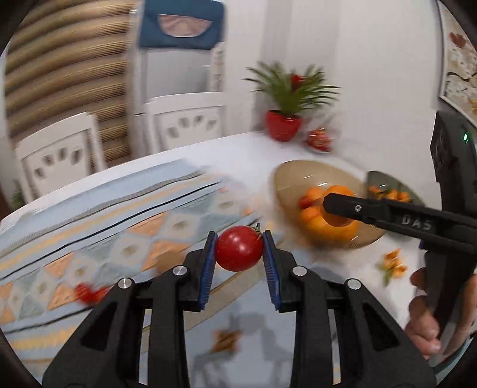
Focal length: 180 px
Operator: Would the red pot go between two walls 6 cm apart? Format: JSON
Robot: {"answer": false}
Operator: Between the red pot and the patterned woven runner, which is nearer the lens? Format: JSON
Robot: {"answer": "patterned woven runner"}
